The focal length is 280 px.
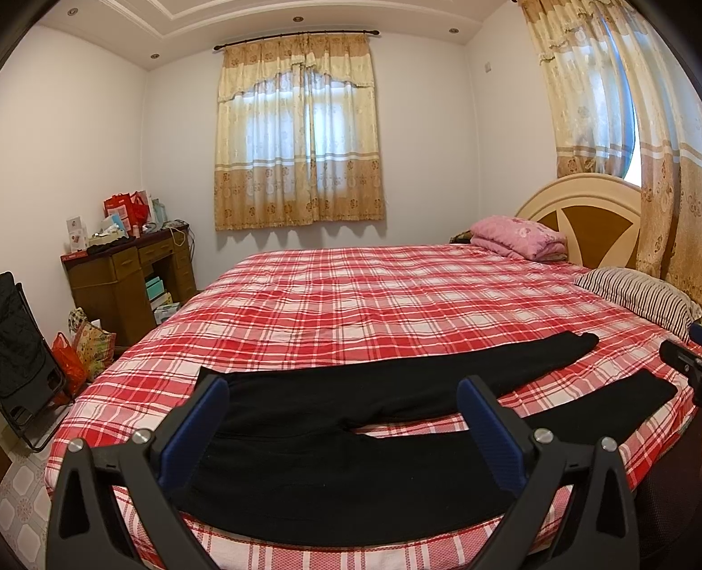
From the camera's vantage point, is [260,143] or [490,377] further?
[260,143]

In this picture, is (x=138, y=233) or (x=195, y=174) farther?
(x=195, y=174)

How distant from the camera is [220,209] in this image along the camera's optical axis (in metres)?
2.231

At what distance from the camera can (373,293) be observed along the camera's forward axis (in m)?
0.872

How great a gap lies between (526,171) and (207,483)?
232.2 centimetres

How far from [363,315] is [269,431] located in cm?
42.4

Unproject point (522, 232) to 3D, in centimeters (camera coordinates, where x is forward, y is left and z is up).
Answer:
(130.0, -95.9, 30.0)

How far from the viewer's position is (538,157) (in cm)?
146.7

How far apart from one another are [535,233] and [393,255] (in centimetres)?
82.6

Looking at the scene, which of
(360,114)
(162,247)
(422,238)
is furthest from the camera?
(422,238)

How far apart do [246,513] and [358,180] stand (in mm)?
2386

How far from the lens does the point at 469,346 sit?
1.791 feet

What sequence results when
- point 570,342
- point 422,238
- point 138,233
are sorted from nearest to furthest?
point 570,342 → point 138,233 → point 422,238

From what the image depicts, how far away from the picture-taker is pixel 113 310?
50.73 inches

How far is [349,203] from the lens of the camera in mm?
2332

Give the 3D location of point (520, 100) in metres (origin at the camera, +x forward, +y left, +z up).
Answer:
(1.449, -1.308, 1.431)

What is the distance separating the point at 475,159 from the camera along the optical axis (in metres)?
2.300

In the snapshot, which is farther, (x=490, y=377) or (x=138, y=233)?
(x=138, y=233)

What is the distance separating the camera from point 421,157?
2.290m

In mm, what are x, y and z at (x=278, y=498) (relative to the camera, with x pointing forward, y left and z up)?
(227, 78, -234)

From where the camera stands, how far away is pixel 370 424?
1.144 ft

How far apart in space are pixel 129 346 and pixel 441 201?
2809 millimetres

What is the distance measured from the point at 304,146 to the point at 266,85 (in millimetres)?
756
